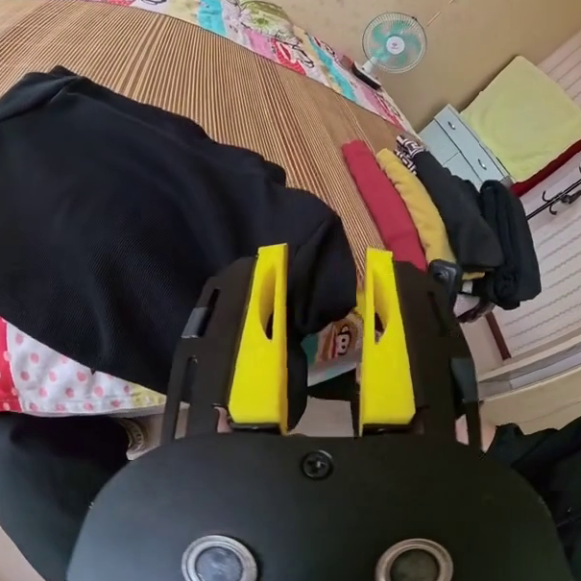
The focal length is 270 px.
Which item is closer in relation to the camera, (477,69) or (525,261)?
(525,261)

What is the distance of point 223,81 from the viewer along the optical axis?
1.560 feet

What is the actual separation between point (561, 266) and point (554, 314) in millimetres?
401

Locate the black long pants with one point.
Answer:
(105, 216)

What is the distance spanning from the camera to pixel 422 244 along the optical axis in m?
0.482

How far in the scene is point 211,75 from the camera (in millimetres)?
457

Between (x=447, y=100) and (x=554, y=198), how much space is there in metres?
1.195

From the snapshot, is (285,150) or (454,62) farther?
(454,62)

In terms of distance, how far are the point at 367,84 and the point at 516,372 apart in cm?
201.7

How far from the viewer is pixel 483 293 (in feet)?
1.839

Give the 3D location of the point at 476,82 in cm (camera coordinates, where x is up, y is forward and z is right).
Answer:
(169.3, 143.2, 149.9)

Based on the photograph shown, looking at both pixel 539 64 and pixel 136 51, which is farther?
pixel 539 64

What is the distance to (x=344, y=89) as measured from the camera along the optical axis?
882mm

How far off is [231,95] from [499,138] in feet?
7.023

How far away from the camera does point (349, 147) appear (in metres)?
0.571

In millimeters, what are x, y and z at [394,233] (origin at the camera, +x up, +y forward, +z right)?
(111, 505, 206)

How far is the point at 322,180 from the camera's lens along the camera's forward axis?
1.659 ft

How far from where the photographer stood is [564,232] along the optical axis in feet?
4.500
